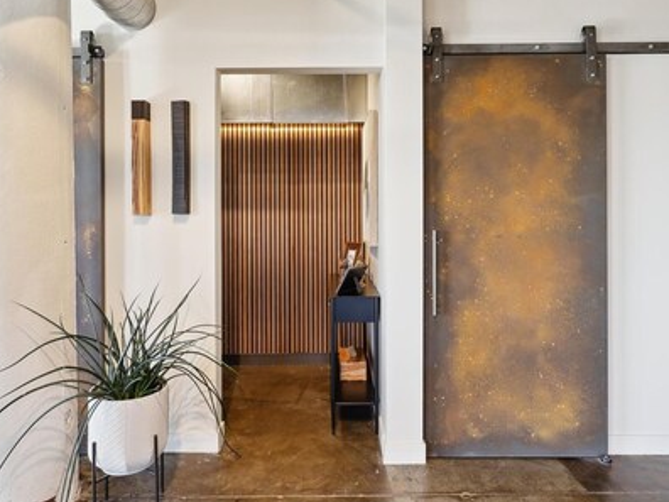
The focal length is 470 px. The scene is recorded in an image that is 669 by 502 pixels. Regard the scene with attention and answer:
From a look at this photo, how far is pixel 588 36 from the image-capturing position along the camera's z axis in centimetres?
261

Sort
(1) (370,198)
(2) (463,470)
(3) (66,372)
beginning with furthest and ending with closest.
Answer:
(1) (370,198)
(2) (463,470)
(3) (66,372)

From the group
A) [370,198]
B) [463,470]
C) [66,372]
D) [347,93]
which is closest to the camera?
[66,372]

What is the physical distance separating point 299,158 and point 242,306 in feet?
4.80

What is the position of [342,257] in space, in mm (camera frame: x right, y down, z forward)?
(64, 47, 4357)

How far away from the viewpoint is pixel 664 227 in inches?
109

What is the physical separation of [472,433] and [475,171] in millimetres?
1485

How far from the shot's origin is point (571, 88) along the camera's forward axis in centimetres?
266

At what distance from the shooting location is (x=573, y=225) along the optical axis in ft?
8.93

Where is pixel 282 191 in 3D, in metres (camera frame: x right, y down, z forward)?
(-0.48, -0.55, 4.32)

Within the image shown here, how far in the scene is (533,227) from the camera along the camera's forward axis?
2.73 m

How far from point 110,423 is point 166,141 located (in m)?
1.50

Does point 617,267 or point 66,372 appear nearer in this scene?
point 66,372

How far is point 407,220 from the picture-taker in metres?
2.66

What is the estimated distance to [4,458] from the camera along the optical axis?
2110 millimetres

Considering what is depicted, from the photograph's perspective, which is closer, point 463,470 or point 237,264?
point 463,470

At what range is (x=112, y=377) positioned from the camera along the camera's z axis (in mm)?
2172

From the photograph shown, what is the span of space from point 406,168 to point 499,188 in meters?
0.55

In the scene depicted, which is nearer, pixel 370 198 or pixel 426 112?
pixel 426 112

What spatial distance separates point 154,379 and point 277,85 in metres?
2.68

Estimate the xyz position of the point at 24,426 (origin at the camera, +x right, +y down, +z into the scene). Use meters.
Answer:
(-1.37, 0.77, 2.13)

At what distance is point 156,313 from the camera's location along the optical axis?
277cm

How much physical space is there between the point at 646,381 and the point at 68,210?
324 centimetres
